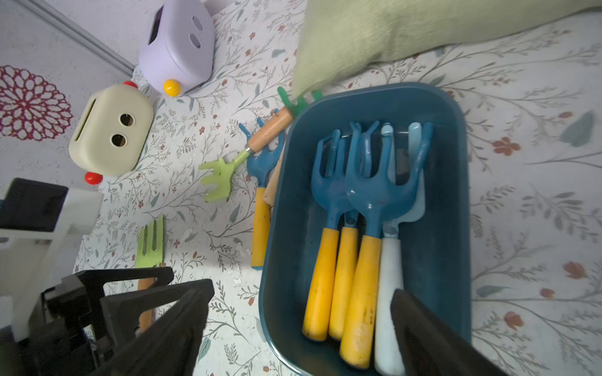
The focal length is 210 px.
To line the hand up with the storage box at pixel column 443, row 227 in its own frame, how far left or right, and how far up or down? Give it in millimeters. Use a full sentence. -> The sideways and vertical offset from the gripper's axis to the storage box at pixel column 443, row 227 is 129 millimeters to the right and 29 millimeters down.
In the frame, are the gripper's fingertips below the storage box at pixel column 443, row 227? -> Yes.
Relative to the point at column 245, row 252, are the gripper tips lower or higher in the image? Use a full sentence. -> In the image, the gripper tips appear lower than the point at column 245, row 252.
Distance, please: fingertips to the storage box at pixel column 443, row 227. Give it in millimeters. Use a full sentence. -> Distance from the claw tips to the storage box at pixel column 443, row 227 is estimated at 161 millimeters.
